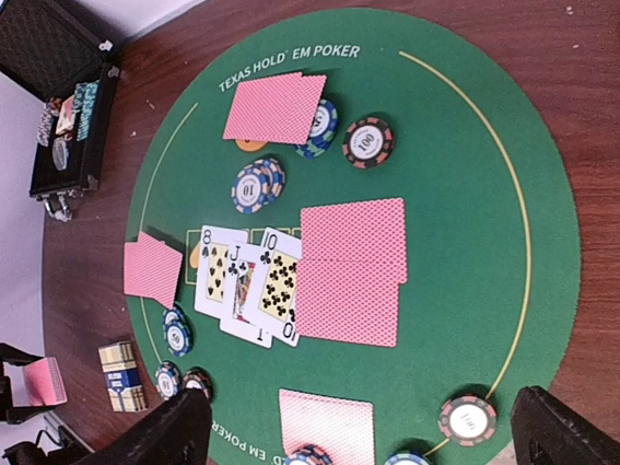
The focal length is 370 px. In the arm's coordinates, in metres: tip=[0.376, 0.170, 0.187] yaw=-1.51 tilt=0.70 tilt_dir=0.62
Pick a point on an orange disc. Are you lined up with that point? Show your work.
Orange disc: at (246, 144)
Spot straight below the gripper: (461, 330)
Error right in the picture ≈ -0.187 m
Error up in the picture ≈ 0.166 m
Picture right, in the arm's axes = (cos(yaw), sin(yaw)) = (cos(-1.51), sin(-1.51)) = (0.061, -0.998)
Picture up, in the arm's axes = (-sin(yaw), cos(yaw)) = (0.998, 0.061)
Move = error right * picture right + error up * picture up = -0.187 * (0.061, -0.998) + 0.166 * (0.998, 0.061) = (0.154, 0.197) m
Goal = tip + move = (0.376, 0.170) + (0.154, 0.197) = (0.530, 0.367) m
Length of the move = sqrt(0.154^2 + 0.197^2) = 0.250 m
Lined up (within 0.02 m)? 0.250 >= 0.02, so no
